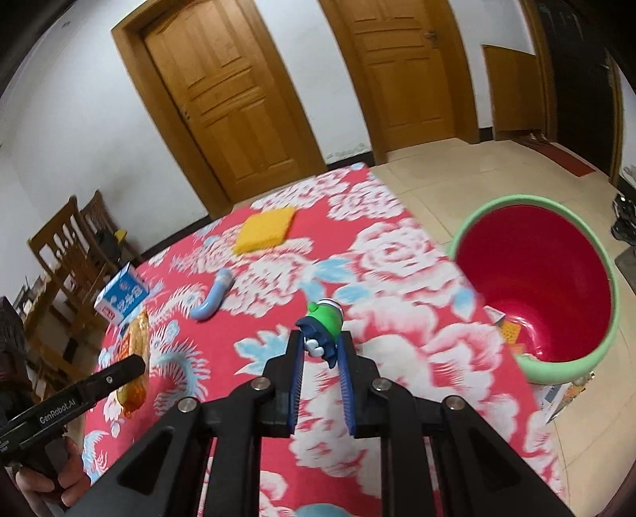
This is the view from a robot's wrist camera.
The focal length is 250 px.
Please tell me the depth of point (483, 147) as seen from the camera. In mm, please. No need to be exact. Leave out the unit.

1414

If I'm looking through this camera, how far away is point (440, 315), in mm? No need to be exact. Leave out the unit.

169

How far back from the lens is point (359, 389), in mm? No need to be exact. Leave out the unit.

77

